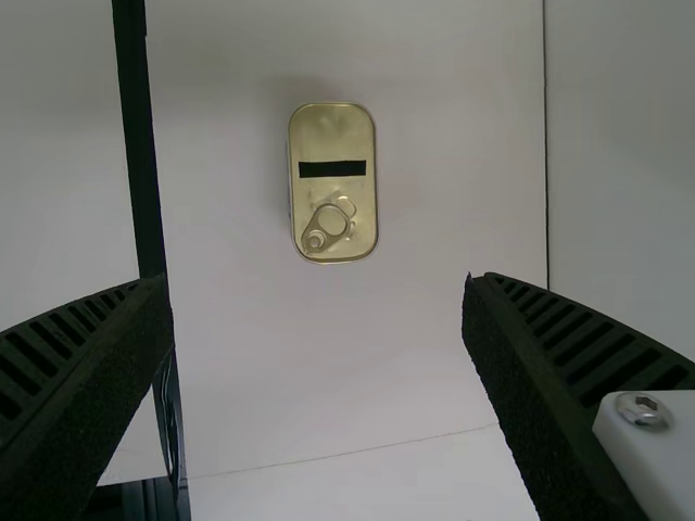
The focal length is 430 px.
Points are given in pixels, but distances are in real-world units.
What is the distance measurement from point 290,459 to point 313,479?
2.5 centimetres

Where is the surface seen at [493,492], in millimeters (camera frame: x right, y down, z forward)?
(126, 202, 366)

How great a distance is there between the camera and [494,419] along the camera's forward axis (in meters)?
0.361

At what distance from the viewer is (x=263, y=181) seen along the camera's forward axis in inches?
12.00

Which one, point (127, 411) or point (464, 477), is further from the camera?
point (464, 477)

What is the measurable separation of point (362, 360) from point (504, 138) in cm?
21.1

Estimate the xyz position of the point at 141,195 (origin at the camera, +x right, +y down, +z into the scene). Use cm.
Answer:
(-14.0, -4.3, 28.8)

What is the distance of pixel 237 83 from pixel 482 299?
0.260 metres

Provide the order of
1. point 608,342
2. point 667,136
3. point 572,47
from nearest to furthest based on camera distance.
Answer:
point 608,342
point 667,136
point 572,47

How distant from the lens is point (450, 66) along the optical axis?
32.9 cm

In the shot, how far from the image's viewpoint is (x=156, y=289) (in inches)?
4.24

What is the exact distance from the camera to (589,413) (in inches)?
2.61

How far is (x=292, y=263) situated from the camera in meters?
0.314

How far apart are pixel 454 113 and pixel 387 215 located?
9.7 cm

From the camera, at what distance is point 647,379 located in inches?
2.81

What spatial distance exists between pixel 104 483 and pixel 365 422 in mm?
191

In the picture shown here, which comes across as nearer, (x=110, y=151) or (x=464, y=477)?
(x=110, y=151)

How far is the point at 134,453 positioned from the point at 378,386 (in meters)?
0.183

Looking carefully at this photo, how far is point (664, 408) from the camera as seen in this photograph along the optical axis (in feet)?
0.199

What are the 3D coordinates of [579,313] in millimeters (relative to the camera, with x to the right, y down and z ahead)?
(49, 11, 90)

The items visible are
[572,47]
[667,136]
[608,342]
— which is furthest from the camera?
[572,47]

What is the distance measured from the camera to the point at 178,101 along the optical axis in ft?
0.947

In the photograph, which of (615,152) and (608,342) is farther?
(615,152)
